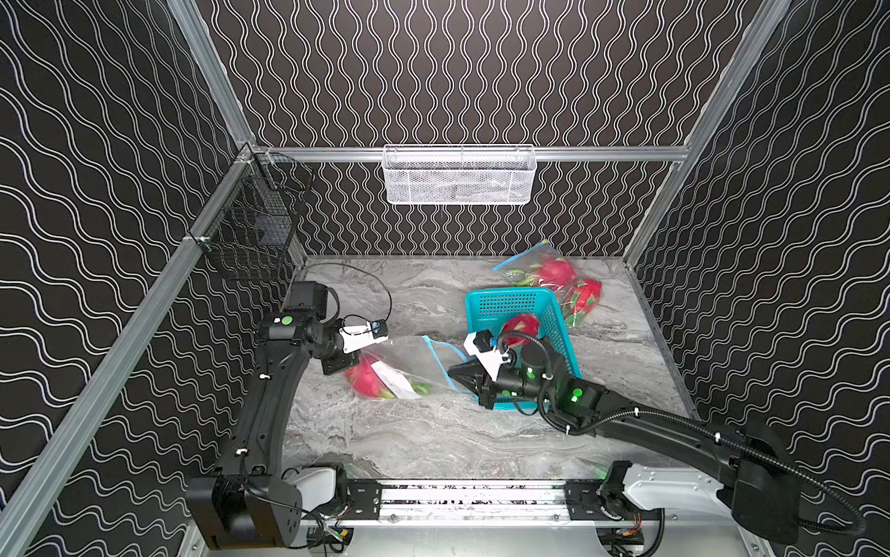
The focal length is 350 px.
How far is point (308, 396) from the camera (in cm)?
91.7
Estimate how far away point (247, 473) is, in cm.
39.5
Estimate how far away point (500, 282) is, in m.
1.155
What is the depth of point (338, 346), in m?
0.660
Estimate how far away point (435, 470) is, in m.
0.802
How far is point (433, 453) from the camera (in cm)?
83.0
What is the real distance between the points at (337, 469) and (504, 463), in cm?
38.1
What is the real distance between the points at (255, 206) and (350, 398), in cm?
62.0
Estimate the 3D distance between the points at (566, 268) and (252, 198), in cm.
95.6
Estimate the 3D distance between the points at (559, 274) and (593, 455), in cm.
51.3
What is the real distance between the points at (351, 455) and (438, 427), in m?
0.217
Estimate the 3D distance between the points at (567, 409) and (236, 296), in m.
0.842
